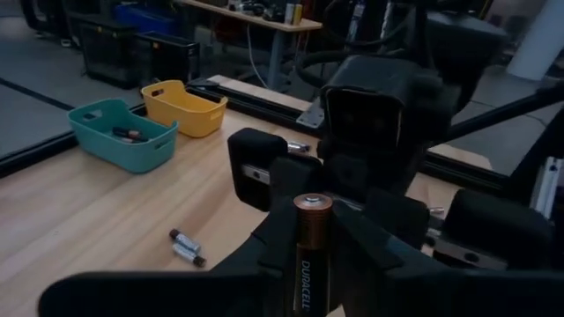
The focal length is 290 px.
Camera-to-Duracell battery at (314, 203) range?

98 millimeters.

how wide is the teal bin at (94, 118), more than 80 millimeters?

Yes.

Estimate how far the Duracell battery at (314, 203) lies from the teal bin at (94, 118) in the physical scene.

509 millimeters.

distance camera the teal bin at (94, 118)

476 millimeters.

